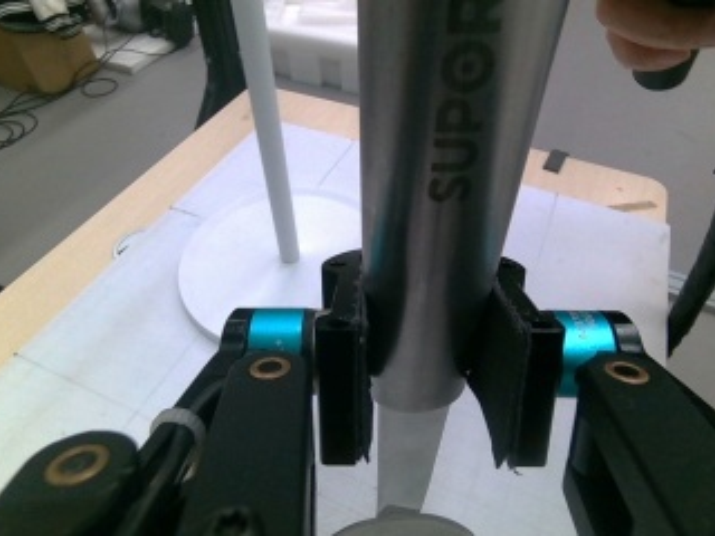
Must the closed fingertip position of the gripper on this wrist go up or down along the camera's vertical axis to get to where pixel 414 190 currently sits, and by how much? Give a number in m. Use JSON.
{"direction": "up", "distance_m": 0.019}

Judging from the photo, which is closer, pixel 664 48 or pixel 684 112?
pixel 664 48

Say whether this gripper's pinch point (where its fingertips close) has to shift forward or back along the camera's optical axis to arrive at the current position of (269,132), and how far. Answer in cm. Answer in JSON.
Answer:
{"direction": "forward", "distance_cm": 24.4}

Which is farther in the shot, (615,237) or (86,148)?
(86,148)

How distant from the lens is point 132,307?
0.44m

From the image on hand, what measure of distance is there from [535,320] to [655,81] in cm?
20.7

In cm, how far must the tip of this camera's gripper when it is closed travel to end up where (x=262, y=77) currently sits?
26.3

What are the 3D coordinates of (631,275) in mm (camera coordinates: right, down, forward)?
(266, 8, 461)

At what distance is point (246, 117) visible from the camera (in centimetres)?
66.5

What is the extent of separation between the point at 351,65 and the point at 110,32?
1136 mm

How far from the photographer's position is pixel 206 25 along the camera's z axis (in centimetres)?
128.8

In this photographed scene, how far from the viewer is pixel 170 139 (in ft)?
5.58

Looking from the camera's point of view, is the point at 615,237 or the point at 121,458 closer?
the point at 121,458

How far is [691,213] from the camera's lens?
142.9cm

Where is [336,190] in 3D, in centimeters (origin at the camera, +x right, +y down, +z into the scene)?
(-2.3, -8.7, 54.7)

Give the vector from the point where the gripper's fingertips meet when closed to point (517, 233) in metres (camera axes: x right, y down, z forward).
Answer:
(0.154, -0.044, 0.389)

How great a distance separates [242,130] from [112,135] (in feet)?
4.35

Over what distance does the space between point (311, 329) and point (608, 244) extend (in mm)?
484

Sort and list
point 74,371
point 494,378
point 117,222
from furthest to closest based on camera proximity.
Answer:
point 117,222, point 74,371, point 494,378

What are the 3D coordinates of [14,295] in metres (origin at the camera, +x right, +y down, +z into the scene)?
(-0.329, 0.027, 0.472)

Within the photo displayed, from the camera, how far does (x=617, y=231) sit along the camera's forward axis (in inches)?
19.73

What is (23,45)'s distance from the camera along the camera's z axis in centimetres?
172.7

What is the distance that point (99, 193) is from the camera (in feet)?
5.00

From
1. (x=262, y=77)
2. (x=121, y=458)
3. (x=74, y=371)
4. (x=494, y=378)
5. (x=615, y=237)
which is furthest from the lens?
(x=615, y=237)

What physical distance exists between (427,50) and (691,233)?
163.0 cm

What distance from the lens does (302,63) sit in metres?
1.91

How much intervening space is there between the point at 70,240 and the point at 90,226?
0.080ft
